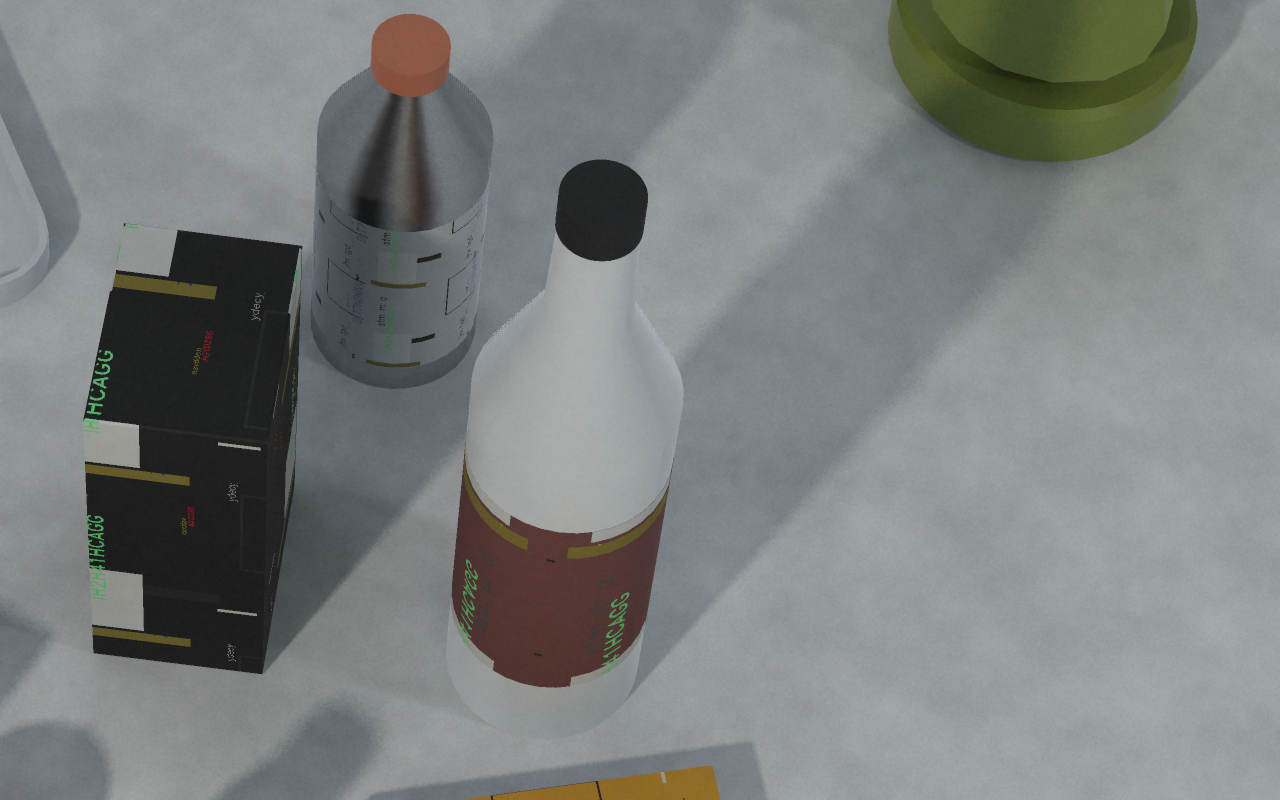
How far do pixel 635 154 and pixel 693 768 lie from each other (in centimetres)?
31.3

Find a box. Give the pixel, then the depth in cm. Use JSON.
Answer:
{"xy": [192, 446], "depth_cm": 145.8}

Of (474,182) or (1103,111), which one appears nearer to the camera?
(474,182)

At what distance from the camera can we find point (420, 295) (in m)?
1.616

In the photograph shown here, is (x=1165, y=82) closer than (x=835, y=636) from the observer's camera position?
No

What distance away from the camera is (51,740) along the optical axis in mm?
1563

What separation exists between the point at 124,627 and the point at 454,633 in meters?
0.127

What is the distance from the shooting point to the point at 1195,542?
1.661 metres

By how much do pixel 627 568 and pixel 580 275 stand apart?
0.533ft

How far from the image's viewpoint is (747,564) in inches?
64.39

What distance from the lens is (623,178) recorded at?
136.0 centimetres

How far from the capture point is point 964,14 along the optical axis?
1.712m

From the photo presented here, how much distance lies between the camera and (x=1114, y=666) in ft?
5.327

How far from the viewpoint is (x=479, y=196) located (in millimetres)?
1590

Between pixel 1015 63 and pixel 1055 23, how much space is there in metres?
0.034

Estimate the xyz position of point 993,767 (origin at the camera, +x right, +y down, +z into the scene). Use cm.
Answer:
(13.9, 14.4, 159.3)

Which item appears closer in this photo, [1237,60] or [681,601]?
[681,601]

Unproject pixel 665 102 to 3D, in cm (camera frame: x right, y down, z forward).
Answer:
(1.1, -12.9, 176.5)
